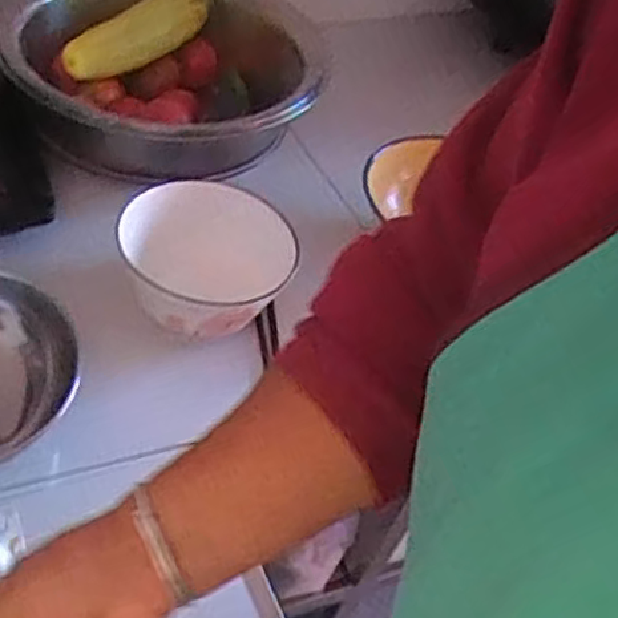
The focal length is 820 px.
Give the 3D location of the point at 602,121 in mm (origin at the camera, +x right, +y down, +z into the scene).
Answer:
(79, -53, 241)

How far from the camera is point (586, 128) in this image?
248mm

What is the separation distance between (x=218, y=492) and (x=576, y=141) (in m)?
0.230

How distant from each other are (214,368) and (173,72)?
1.391 feet

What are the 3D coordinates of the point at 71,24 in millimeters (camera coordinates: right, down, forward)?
(-272, -327, 881)

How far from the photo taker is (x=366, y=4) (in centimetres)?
117.2

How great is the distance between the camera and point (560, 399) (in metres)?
0.212

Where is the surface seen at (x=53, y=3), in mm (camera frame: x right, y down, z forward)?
(-292, -352, 876)

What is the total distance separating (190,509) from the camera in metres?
0.393

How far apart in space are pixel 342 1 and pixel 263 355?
653 mm

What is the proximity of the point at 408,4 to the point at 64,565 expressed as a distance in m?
1.020

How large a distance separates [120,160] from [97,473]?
0.341m

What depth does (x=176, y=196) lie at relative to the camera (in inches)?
28.21

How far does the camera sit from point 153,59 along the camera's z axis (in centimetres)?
89.8

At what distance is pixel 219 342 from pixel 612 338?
1.695 ft

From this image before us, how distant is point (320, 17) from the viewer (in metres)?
1.157

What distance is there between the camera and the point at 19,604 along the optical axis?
1.274 feet

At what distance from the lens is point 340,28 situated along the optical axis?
1.185 m
